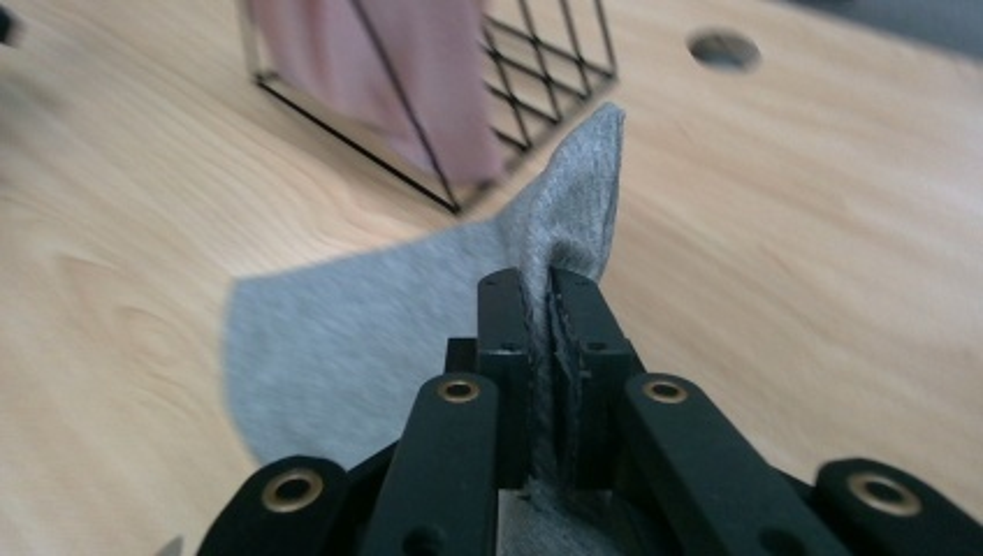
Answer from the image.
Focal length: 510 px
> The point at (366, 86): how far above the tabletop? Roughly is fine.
~54 mm
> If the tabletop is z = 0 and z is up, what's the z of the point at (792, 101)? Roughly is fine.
~0 mm
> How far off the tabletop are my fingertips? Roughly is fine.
~113 mm
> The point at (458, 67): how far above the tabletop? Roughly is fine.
~74 mm
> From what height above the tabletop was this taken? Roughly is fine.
~210 mm
